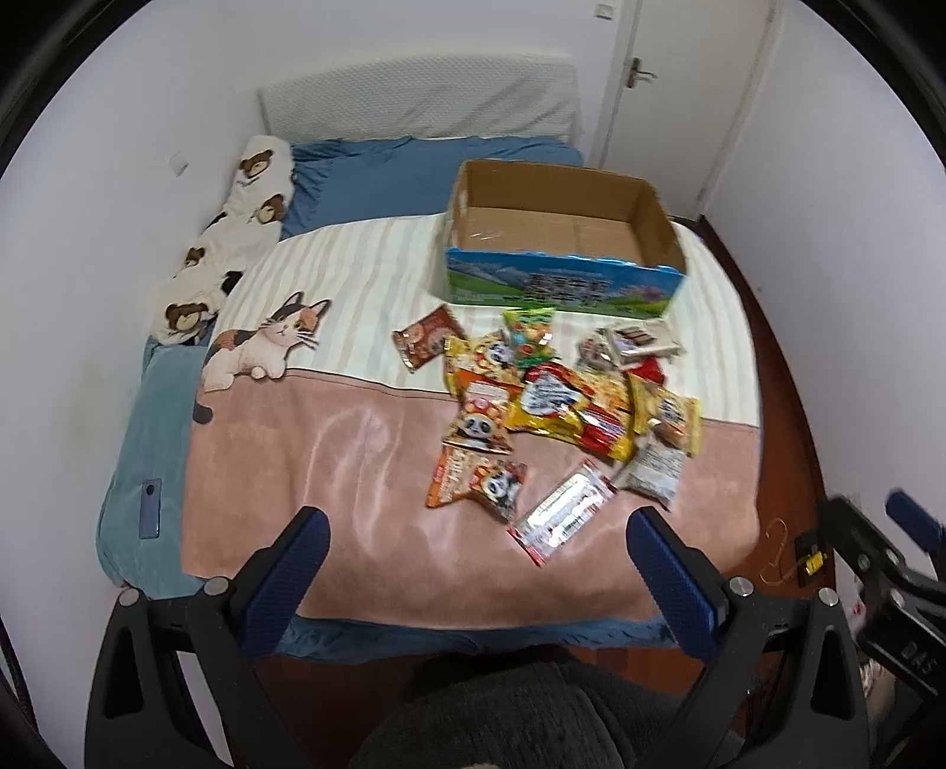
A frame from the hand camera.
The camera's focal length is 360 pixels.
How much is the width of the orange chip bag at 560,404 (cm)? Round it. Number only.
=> 9
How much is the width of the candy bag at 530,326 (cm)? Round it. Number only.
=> 6
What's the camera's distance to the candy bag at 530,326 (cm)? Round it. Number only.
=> 48
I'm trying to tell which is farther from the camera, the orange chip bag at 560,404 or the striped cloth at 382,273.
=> striped cloth
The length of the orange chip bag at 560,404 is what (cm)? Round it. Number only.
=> 14
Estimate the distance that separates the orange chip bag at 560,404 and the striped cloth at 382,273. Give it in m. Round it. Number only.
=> 0.33
